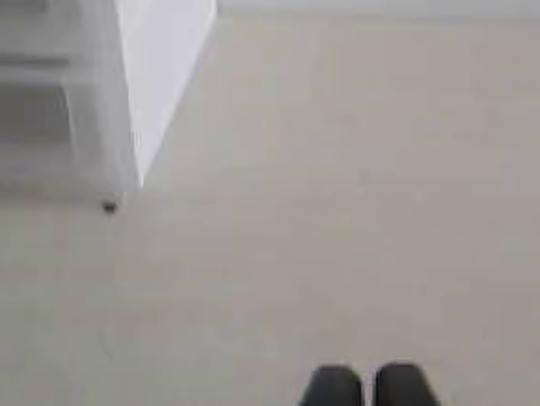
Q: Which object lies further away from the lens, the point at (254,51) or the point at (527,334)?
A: the point at (254,51)
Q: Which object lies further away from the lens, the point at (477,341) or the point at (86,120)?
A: the point at (86,120)
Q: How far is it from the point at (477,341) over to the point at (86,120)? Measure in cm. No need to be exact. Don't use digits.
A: twenty-two centimetres
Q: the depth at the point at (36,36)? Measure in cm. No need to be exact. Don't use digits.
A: forty-four centimetres
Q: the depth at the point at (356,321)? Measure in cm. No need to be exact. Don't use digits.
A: forty centimetres
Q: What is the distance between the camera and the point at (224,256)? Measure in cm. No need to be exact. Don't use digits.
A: forty-four centimetres
